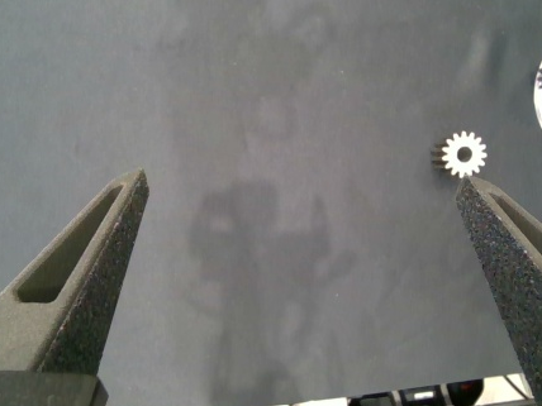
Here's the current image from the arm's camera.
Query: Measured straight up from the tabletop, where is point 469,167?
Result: Roughly 2.5 cm
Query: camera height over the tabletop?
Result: Roughly 39.6 cm
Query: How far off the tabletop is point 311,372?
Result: Roughly 0.0 cm
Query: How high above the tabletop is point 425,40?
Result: Roughly 0.0 cm
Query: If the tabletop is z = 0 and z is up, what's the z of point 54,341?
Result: Roughly 32.5 cm
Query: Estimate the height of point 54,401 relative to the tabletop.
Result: Roughly 33.4 cm
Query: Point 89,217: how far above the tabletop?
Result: Roughly 29.6 cm
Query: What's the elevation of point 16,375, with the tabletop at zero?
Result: Roughly 33.2 cm
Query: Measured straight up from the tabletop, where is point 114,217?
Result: Roughly 29.4 cm
